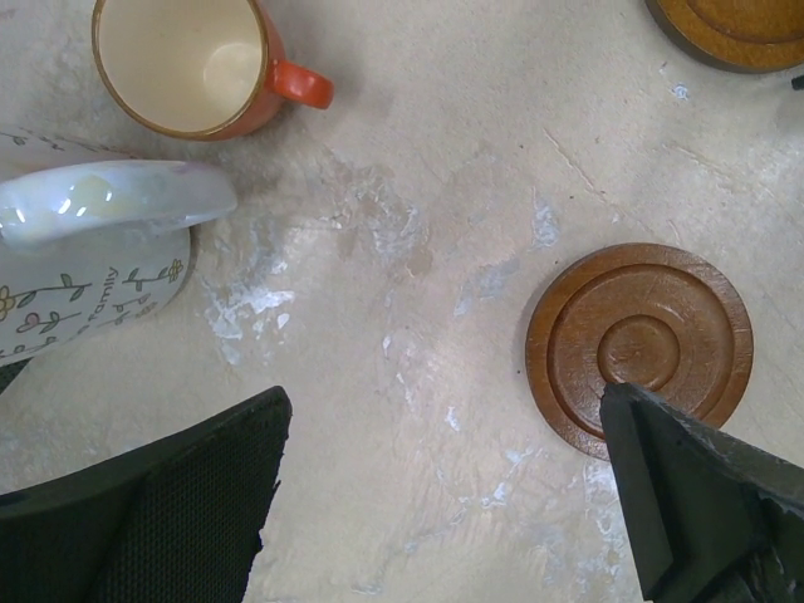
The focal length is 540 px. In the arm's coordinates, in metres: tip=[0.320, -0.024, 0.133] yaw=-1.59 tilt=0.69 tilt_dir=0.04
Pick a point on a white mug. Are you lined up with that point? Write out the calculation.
White mug: pixel (69, 216)
Where the gripper would land if lowered straight down: (476, 322)
Error right in the picture ≈ -0.114 m
Error up in the picture ≈ 0.049 m
Picture right, in the arm's axes = (cos(yaw), sin(yaw)) = (cos(-1.59), sin(-1.59)) = (-0.019, -1.000)
Picture up, in the arm's axes = (-sin(yaw), cos(yaw)) = (1.000, -0.019)
Move = error right × picture right + error up × picture up = -0.114 × (-0.019, -1.000) + 0.049 × (1.000, -0.019) = (0.051, 0.113) m
Goal = tip + move = (0.320, -0.024) + (0.051, 0.113) = (0.371, 0.089) m
Length of the move = √(0.051² + 0.113²) = 0.124 m
Lined up (within 0.02 m)? 0.124 ≥ 0.02, so no
